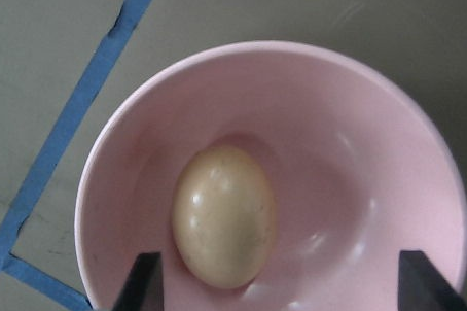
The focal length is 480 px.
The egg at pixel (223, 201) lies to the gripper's left.
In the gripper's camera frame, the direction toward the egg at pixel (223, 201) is up.
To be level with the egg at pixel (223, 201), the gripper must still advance 2.7 centimeters.
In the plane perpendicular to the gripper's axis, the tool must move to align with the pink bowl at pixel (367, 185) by 4.0 centimeters right and 1.7 centimeters up.
